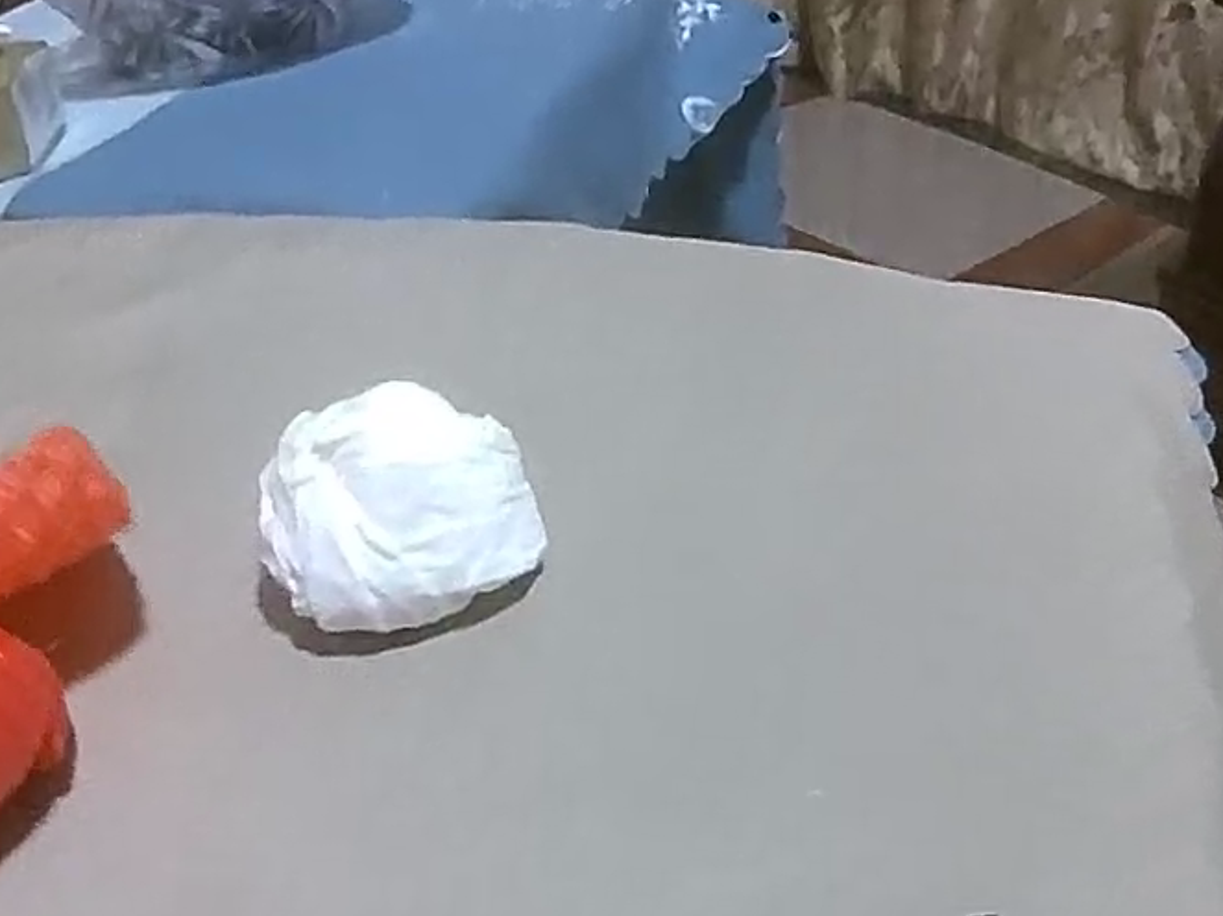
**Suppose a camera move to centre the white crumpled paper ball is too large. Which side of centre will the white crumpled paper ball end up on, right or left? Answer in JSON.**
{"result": "right"}

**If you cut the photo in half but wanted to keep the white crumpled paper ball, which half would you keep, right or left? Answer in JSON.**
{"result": "left"}

